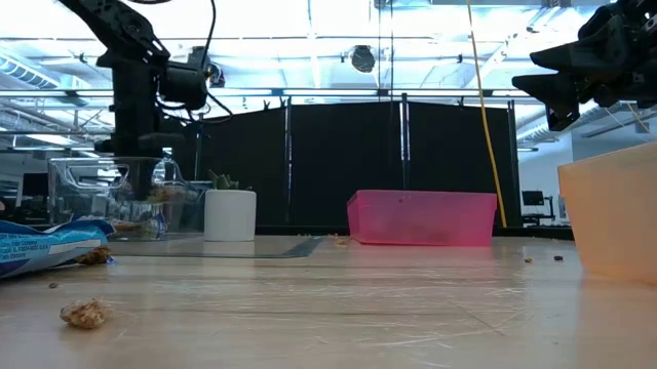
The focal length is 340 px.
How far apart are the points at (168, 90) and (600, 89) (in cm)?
57.6
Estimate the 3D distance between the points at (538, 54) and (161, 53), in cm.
50.3
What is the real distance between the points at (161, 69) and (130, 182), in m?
0.18
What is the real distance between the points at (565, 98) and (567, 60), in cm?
6.3
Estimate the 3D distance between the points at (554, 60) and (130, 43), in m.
0.55
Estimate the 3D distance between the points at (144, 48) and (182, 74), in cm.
6.2
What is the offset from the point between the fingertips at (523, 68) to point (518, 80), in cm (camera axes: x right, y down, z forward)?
0.5, 0.9, 1.6
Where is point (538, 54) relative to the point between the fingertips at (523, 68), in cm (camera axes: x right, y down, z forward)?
0.3, -0.6, -2.3
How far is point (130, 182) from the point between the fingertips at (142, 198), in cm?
2.9
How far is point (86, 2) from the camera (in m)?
0.47
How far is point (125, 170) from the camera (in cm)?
51.1
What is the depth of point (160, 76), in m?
0.53
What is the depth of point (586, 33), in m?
0.40
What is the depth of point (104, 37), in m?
0.50
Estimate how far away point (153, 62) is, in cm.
52.9
